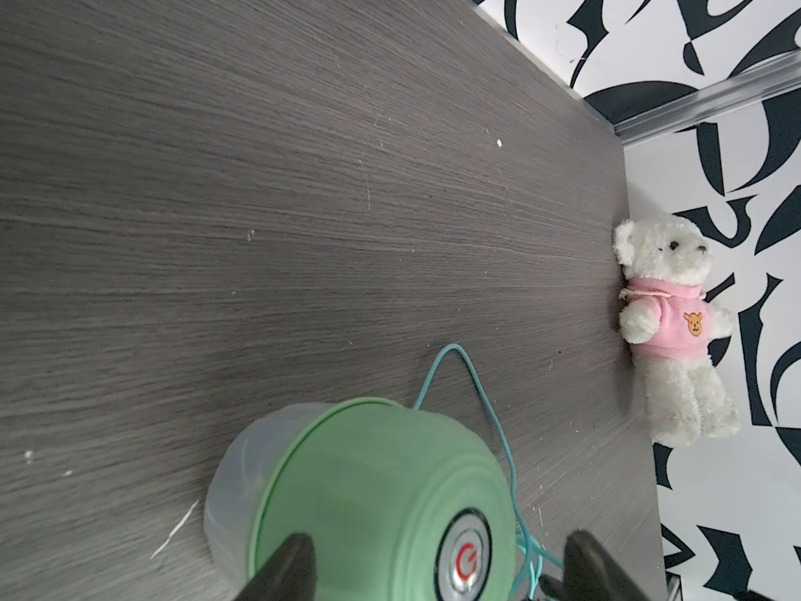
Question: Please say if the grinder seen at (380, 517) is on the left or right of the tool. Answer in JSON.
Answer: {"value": "left"}

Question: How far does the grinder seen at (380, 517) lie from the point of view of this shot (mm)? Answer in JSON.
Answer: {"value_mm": 113}

